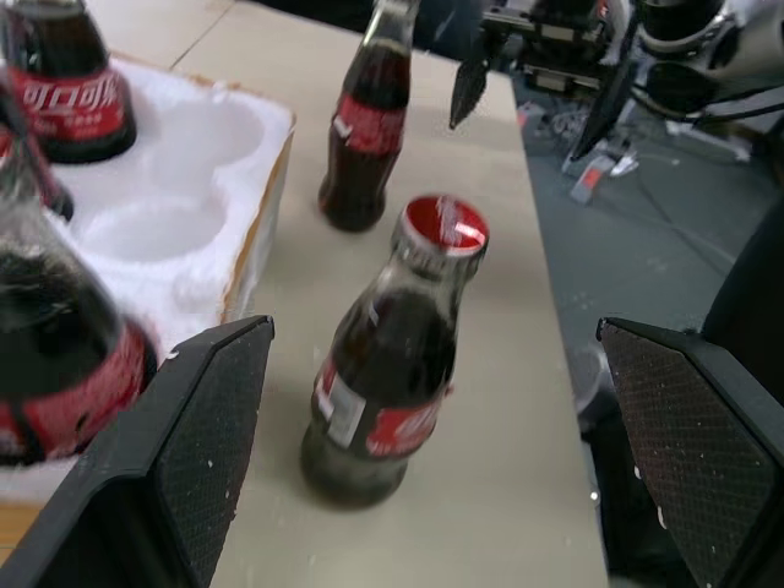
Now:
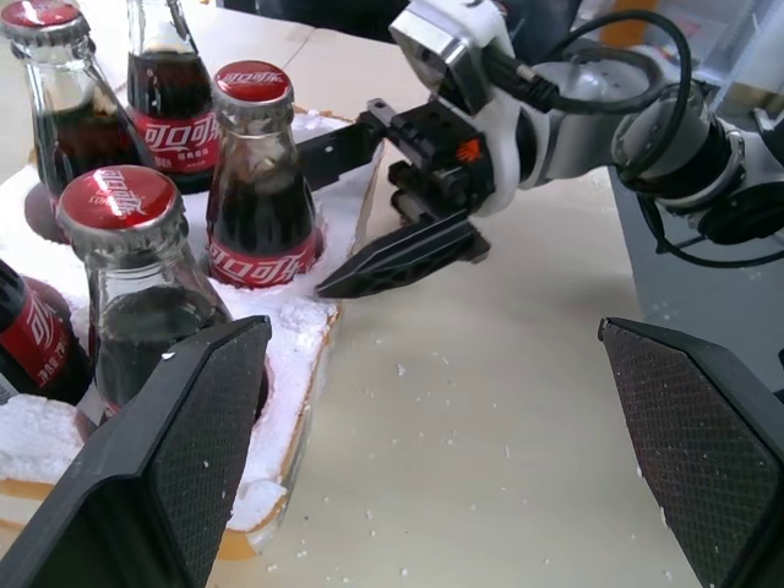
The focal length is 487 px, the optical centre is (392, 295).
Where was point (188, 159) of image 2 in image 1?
[77, 125]
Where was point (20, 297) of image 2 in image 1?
out of view
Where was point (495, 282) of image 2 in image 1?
hidden
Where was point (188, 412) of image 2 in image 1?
on the gripper
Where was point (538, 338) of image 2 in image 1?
hidden
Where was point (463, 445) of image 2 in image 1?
hidden
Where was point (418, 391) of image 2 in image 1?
hidden
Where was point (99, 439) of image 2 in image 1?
on the gripper
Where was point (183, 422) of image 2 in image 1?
on the gripper
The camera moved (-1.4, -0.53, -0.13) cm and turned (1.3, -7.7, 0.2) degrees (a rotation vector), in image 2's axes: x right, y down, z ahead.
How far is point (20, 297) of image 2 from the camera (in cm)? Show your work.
In image 1: out of view, so can't triangulate
Depth ≈ 17.0 cm
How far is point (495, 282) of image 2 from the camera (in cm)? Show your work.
In image 1: hidden, so can't triangulate
Depth ≈ 37.5 cm
